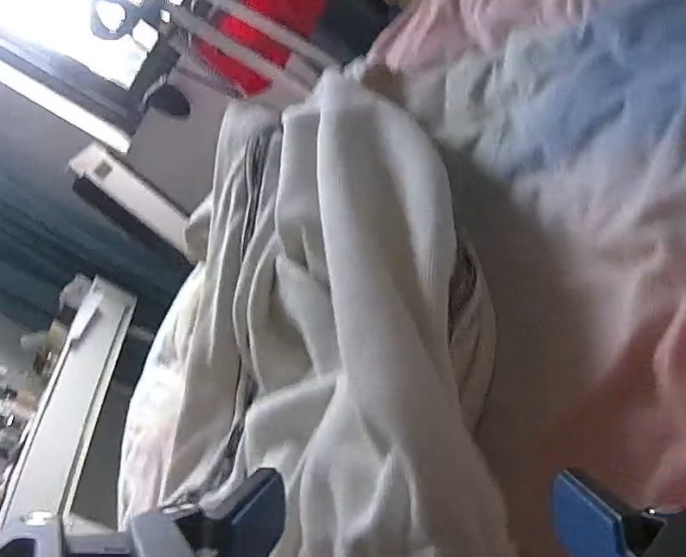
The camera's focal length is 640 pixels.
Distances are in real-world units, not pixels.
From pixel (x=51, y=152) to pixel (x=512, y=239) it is 187 centimeters.
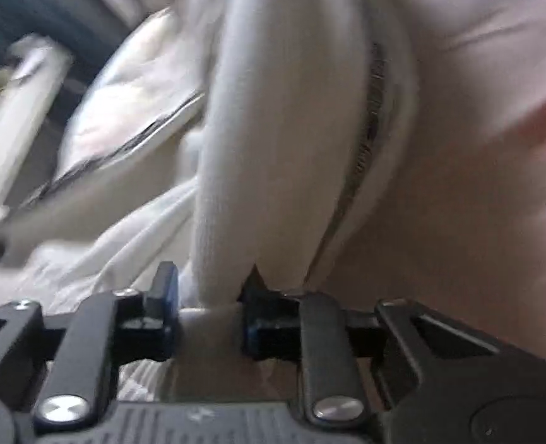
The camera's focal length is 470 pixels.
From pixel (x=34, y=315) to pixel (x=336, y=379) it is 6 centimeters.
